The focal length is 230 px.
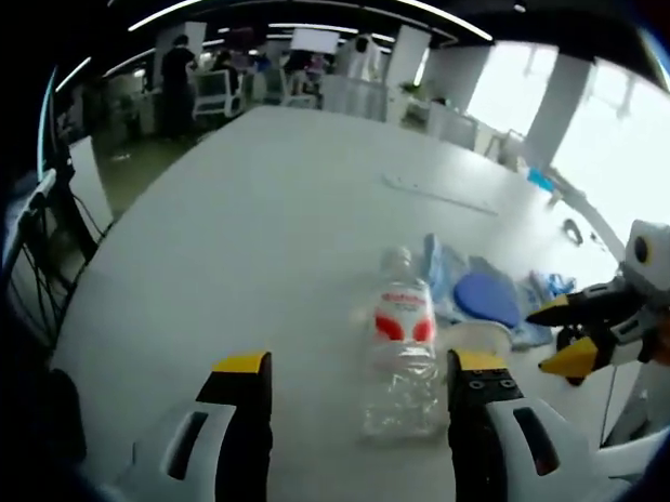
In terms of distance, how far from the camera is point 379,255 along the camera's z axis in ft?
0.895

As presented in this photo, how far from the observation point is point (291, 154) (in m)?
0.444

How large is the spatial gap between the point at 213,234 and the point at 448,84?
5.223 meters

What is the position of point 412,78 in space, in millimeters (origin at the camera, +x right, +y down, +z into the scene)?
(1608, -3816, 3782)

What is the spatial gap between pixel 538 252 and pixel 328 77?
4.566 ft

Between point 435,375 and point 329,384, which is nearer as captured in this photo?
point 435,375

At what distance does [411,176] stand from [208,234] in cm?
41.0

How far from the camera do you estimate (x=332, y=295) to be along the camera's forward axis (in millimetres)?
223

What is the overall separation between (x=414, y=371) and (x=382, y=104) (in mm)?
1590

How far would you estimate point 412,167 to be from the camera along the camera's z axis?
0.510 meters

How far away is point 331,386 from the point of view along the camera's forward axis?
0.525 feet

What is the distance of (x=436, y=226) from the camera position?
1.127 ft

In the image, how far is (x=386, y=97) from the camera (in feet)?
4.140

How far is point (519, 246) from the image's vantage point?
36.5 cm

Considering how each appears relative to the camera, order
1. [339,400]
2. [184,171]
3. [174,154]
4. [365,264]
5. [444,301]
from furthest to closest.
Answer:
[174,154], [184,171], [365,264], [444,301], [339,400]

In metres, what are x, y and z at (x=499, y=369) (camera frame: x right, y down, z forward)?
(0.065, 0.047, 0.065)

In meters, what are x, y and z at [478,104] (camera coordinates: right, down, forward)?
(2.409, -2.576, 2.784)

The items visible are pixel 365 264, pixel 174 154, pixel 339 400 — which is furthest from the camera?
pixel 174 154

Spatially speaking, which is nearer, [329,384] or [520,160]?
[329,384]

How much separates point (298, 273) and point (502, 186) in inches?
30.42

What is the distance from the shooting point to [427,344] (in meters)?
0.140

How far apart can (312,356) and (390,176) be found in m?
0.378
